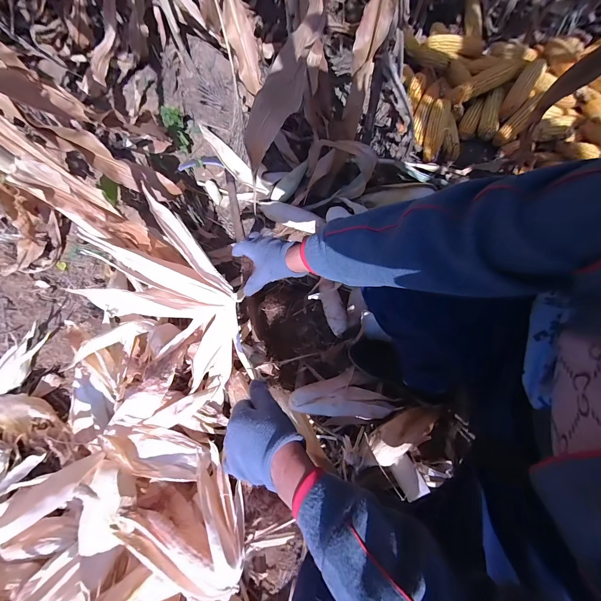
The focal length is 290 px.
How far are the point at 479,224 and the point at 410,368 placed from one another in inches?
15.46

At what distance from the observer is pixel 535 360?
0.320 m

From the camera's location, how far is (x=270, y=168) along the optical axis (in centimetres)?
89.0

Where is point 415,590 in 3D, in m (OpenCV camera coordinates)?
(0.086, 0.215, 0.214)

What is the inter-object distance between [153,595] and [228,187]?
0.939 meters

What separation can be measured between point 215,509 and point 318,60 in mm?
981

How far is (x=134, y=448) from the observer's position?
60.5 cm

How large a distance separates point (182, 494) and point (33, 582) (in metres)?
0.356

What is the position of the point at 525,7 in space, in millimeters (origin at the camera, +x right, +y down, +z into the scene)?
(851, -1108, 1093)

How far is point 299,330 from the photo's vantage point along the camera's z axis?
75.1cm

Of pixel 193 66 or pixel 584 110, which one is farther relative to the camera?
pixel 193 66

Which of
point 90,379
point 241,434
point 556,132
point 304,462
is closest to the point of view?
point 304,462

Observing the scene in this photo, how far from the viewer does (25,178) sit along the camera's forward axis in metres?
0.344

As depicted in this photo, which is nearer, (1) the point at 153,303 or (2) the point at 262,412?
(2) the point at 262,412

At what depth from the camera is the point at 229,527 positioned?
0.531 m

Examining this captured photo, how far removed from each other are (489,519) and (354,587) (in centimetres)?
18.4

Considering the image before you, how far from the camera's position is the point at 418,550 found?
0.786 ft

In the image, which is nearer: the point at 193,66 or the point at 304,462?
the point at 304,462

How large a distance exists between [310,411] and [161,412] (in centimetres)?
32.3

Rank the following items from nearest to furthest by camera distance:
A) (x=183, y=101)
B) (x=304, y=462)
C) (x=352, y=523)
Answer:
(x=352, y=523) → (x=304, y=462) → (x=183, y=101)

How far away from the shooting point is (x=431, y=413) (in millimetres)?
638

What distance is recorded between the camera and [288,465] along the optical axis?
290 mm

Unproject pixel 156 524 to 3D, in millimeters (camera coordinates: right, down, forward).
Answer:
(-251, 391, 503)
